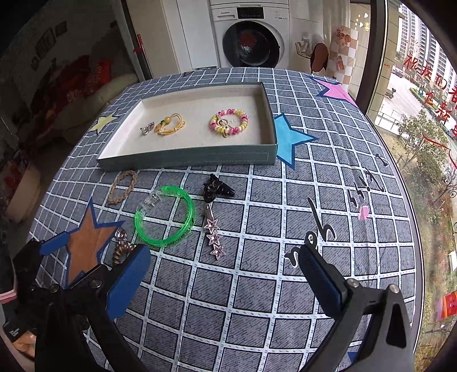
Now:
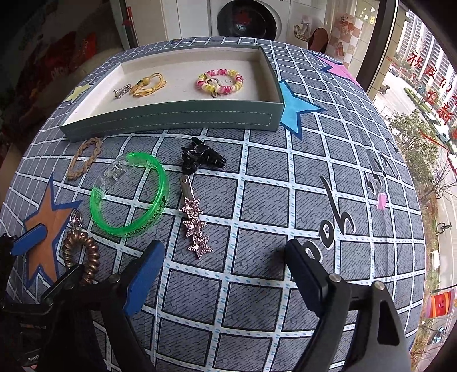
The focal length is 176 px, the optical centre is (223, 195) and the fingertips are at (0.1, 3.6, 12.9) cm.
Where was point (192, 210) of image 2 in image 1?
[212, 227]
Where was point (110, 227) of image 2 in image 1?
[152, 240]
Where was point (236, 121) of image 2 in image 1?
[242, 159]
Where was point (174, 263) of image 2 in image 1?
[200, 263]
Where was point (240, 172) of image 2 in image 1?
[245, 199]
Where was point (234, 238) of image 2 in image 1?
[242, 245]
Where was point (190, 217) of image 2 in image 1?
[211, 232]
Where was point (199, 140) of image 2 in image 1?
[215, 176]
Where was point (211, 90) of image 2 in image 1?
[222, 132]
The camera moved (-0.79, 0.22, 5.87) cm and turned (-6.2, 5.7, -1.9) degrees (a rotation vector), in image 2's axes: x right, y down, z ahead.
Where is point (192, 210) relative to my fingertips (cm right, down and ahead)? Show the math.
Match in image 1: (212, 227)
Lens distortion: small
Without the rotation = (212, 227) rotated by (6.2, -5.7, 1.9) degrees = (194, 207)
Disparity in y = 207 - 210 = -3 px, too small to triangulate
Depth ≈ 12.4 cm
Right of the camera = (x - centre x) * depth / focal length = (192 - 223) * 12.4 / 176 = -2.2 cm
Down from the camera = (y - centre y) * depth / focal length = (210 - 195) * 12.4 / 176 = 1.1 cm
From the fingertips = (right, down, depth) - fingertips = (-2.2, 1.1, 12.4) - (0.1, 3.6, 12.9) = (-2.3, -2.5, -0.5) cm
Between the fingers? no
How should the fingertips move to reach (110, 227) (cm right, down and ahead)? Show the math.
Match in image 1: (152, 240)
Lens distortion: too large to triangulate
Depth ≈ 11.4 cm
Right of the camera ≈ -8.8 cm
Down from the camera ≈ 2.5 cm
From the fingertips = (right, down, depth) - fingertips = (-8.8, 2.5, 11.4) - (0.1, 3.6, 12.9) = (-8.9, -1.1, -1.5) cm
Between the fingers? no
